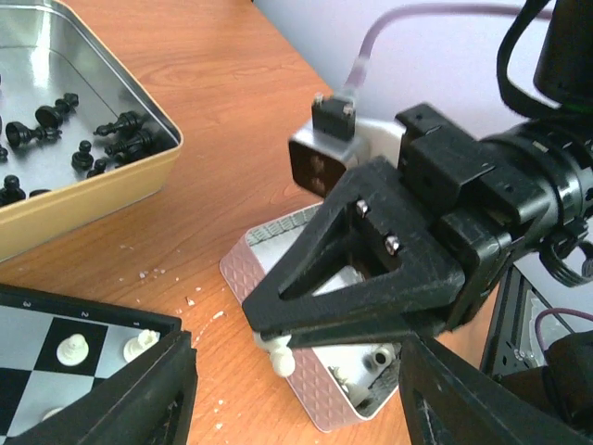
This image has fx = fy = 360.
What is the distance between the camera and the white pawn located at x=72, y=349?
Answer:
20.6 cm.
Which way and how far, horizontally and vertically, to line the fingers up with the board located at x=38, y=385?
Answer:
Left: 14.2 cm and down: 9.1 cm.
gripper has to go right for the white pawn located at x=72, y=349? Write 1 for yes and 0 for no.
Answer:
0
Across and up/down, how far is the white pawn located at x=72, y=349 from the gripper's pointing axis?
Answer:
Left: 12.9 cm and down: 8.1 cm.
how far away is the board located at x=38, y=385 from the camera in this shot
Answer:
19.6 cm.
